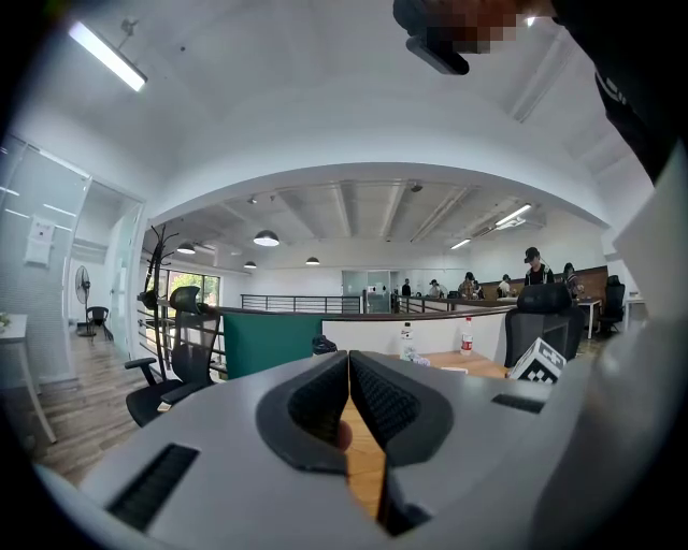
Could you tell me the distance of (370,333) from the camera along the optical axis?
0.891 meters

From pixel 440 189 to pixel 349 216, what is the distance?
234.2cm

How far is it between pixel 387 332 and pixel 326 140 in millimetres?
1575

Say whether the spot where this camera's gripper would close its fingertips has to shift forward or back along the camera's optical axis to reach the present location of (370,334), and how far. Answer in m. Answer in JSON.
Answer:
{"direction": "forward", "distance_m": 0.781}

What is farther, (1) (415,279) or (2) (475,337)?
(1) (415,279)

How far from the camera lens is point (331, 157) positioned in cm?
115.6

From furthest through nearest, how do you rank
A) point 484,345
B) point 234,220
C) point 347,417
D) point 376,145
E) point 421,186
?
point 234,220 → point 421,186 → point 376,145 → point 484,345 → point 347,417

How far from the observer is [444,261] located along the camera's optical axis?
4894mm

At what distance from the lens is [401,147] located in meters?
1.105

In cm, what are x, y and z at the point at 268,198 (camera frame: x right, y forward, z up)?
(-168.6, 325.1, 159.6)

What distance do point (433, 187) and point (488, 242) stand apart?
10.711 ft

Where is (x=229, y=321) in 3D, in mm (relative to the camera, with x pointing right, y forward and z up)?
(-759, 919, -346)

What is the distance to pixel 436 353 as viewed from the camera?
791 millimetres

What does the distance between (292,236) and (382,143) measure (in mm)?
4375

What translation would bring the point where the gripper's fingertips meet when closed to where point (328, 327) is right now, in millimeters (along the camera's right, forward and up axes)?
(-100, 815, -286)

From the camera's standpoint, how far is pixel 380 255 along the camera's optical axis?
5127 mm

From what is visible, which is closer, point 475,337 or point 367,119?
point 475,337

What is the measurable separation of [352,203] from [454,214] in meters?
2.744

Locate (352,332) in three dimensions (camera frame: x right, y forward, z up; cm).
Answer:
(4.6, 90.5, -36.5)

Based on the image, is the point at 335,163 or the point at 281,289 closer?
the point at 335,163

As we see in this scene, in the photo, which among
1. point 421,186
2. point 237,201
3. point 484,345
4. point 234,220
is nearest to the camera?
point 484,345

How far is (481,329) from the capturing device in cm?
76.4

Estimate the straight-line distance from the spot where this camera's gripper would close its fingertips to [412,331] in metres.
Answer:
0.787

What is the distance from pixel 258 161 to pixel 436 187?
3.391 m

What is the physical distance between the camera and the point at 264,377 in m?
0.068

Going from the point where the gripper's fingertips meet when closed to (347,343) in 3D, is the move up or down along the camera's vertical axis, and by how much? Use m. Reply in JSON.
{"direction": "down", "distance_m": 0.376}

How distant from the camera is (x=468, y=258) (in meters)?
4.785
